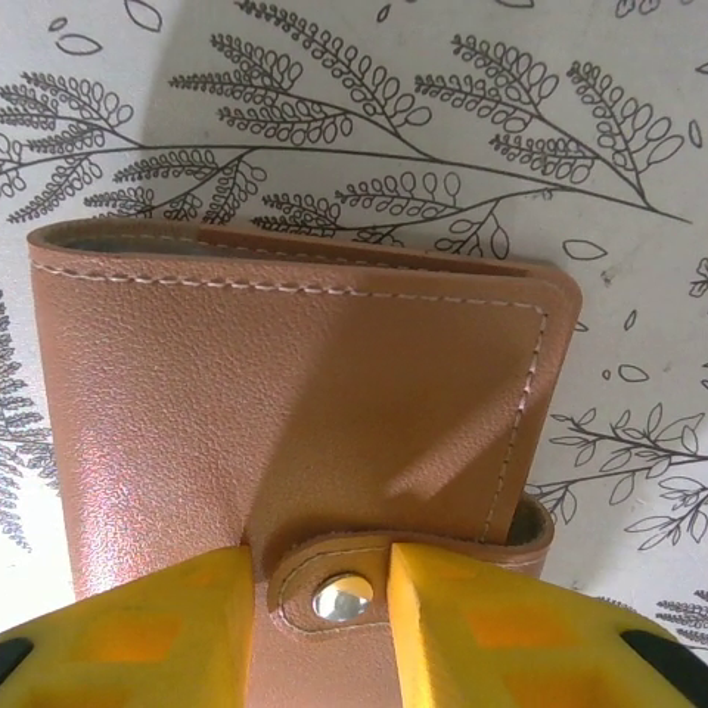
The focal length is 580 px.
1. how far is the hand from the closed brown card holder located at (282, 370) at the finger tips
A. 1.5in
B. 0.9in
A
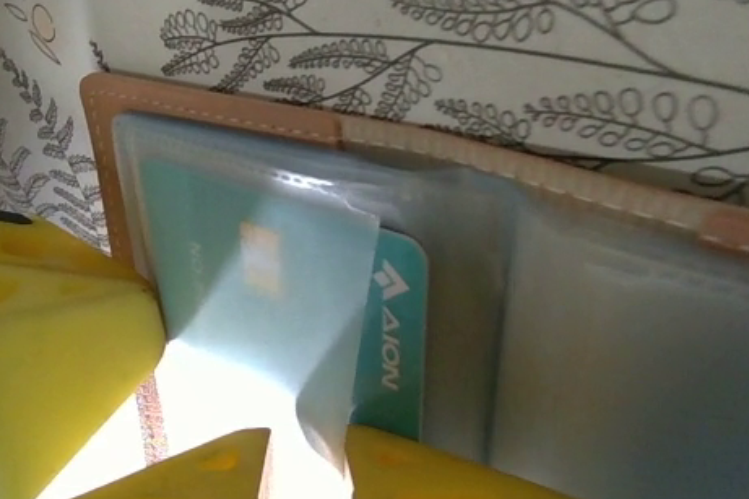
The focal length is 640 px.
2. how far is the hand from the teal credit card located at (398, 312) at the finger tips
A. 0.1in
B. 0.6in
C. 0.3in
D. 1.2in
D
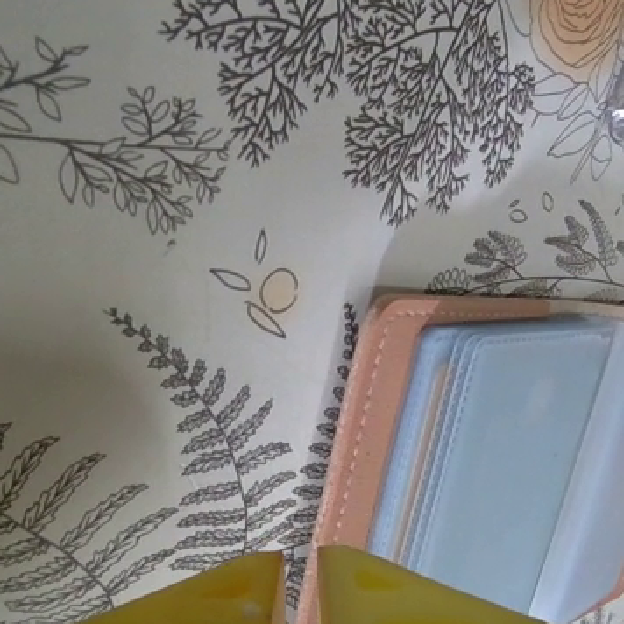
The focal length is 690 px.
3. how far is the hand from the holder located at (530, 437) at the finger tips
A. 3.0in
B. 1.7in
A
